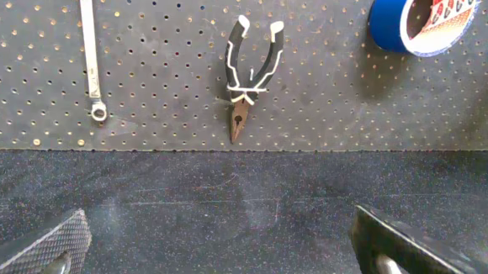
**Question:** In the wrist camera's image, what's the vertical gap between the blue tape roll and the gripper's pointing direction?
**Answer:** Moving 0.061 metres up aligns it.

**Question:** The gripper needs to line up with the wrench; what side-to-side move does that take?
**Answer:** 0.158 metres to the left or so.

**Question:** Please check if the fingers are aligned to the pliers within 0.023 metres. Write 1 for yes and 0 for no.
**Answer:** 0

**Question:** Along the approach direction, how far is the pegboard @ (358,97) past the fingertips?
**Answer:** Roughly 0.294 metres.

